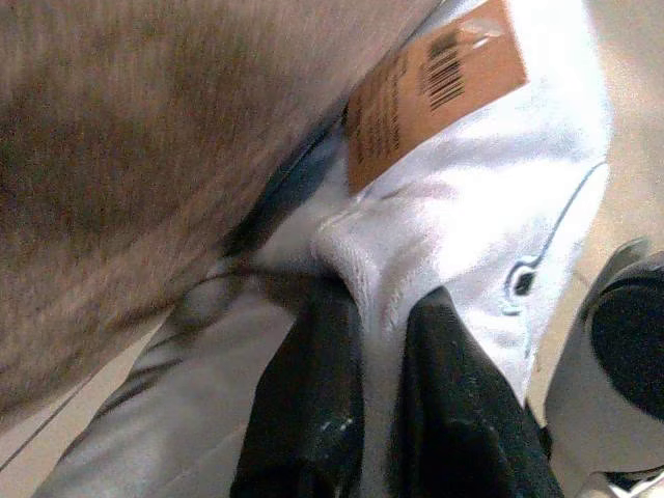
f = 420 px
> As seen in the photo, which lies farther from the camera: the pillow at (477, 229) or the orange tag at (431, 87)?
The orange tag is the farther one.
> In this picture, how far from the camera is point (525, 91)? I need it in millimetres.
Point (525, 91) sits about 123 millimetres away.
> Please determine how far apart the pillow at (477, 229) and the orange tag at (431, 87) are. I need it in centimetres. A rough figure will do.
The distance is about 5 centimetres.
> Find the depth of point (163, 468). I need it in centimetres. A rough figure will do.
It's 9 centimetres away.
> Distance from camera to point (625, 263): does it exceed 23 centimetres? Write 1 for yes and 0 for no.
1
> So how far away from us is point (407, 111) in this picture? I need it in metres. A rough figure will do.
The camera is 0.12 metres from point (407, 111).
